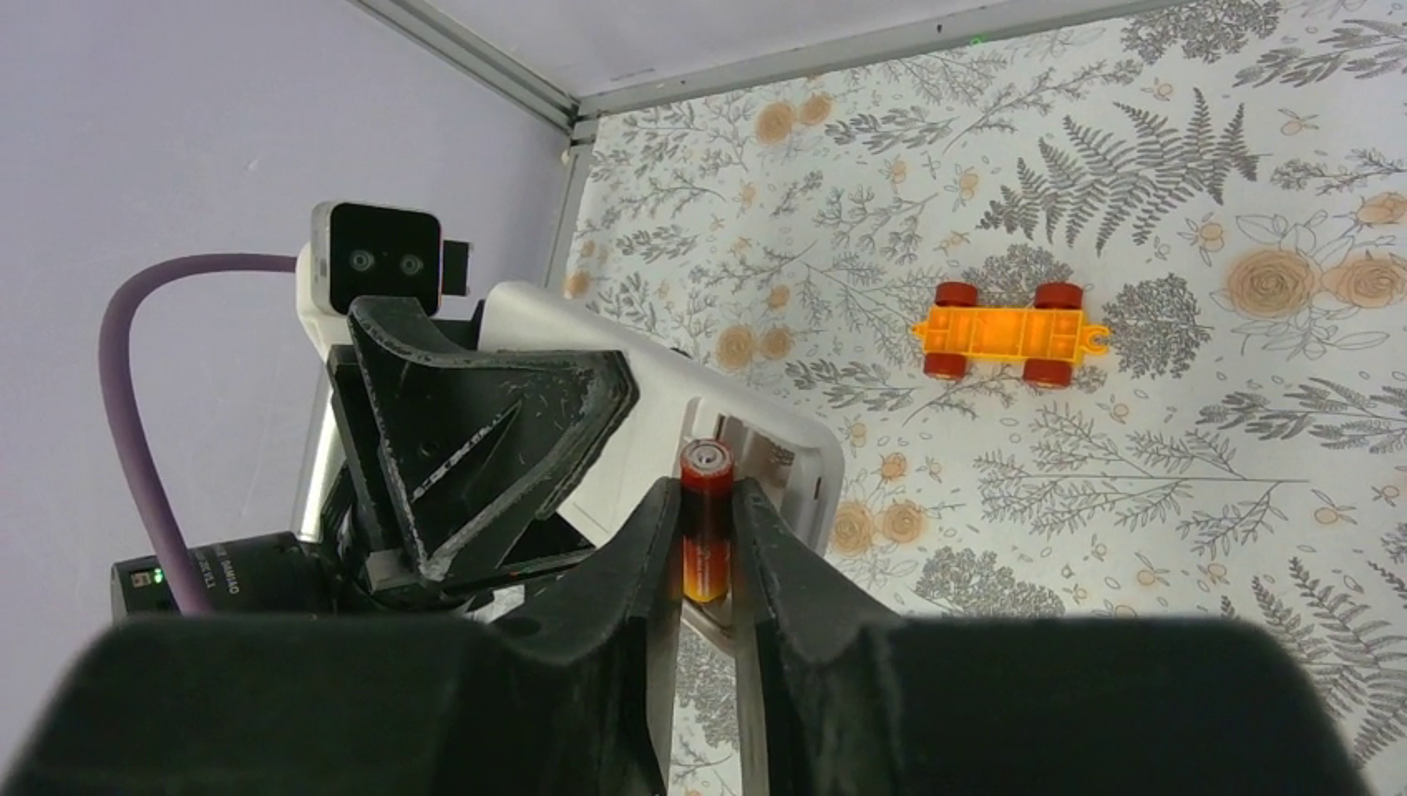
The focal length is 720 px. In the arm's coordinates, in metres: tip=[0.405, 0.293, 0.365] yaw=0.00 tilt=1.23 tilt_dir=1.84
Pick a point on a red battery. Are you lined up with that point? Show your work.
Red battery: pixel (705, 460)
Where the gripper would land, going straight down: (1074, 559)
Offset right in the picture ≈ 0.008 m (measured parallel to the ground, though from here the point appears left of the landing spot)
Offset up in the picture ≈ 0.004 m
Picture right, in the arm's axes = (cos(yaw), sin(yaw)) = (cos(0.00), sin(0.00)) = (1.000, 0.000)
Picture up, in the arm's axes = (-sin(yaw), cos(yaw)) = (0.000, 1.000)
Move = offset right × picture right + offset up × picture up = 0.008 × (1.000, 0.000) + 0.004 × (0.000, 1.000) = (0.008, 0.004) m
Target = tip + move = (0.405, 0.293) + (0.008, 0.004) = (0.413, 0.297) m
Length of the move = √(0.008² + 0.004²) = 0.009 m
Lined up (within 0.02 m)? 0.009 < 0.02, so yes
